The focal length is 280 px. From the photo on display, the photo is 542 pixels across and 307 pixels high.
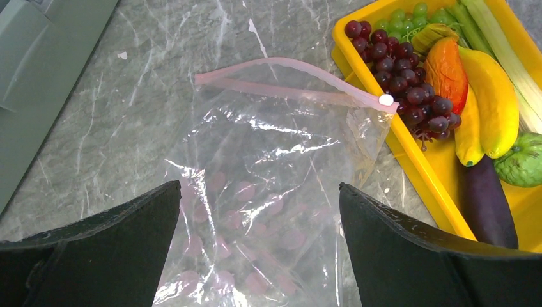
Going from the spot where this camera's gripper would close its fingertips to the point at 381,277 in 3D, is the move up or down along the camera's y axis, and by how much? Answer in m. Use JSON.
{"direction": "down", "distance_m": 0.024}

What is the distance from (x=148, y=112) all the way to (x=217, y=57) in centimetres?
11.8

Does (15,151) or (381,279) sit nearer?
(381,279)

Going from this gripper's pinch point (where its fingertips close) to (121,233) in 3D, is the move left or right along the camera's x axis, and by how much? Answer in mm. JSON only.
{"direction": "left", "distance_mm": 43}

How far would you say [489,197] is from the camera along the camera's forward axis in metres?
0.343

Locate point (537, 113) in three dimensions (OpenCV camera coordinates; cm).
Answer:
(37.1, -5.8, 37.9)

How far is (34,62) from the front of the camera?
0.823 ft

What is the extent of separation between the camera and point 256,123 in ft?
1.221

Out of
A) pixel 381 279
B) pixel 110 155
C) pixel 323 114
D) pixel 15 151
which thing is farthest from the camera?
pixel 323 114

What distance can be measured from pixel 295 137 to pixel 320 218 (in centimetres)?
11.3

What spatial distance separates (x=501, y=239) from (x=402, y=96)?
20.6 centimetres

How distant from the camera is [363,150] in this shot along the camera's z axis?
1.262 feet

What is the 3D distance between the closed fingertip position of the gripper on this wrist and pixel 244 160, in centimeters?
21.6

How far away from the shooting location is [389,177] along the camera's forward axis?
1.265 ft

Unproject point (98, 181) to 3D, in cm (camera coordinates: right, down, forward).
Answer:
(-21.1, 3.2, 33.6)

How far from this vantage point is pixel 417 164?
330 mm

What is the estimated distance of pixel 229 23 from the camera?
1.271 ft

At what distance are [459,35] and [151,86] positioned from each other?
0.452 meters

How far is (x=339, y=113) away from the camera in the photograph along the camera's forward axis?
38.9 centimetres

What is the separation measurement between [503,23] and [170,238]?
0.503 m

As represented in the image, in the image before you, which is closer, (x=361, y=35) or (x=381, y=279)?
(x=381, y=279)

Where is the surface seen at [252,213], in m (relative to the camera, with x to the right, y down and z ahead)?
(-0.023, 0.075, 0.355)

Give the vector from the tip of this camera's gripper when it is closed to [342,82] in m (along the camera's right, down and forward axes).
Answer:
(0.090, -0.102, 0.171)

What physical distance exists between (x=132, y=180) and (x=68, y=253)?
0.300 meters

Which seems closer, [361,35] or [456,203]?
[361,35]

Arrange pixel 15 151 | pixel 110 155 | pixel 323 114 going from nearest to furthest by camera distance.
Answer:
pixel 15 151 < pixel 110 155 < pixel 323 114

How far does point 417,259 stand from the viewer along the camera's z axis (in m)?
0.071
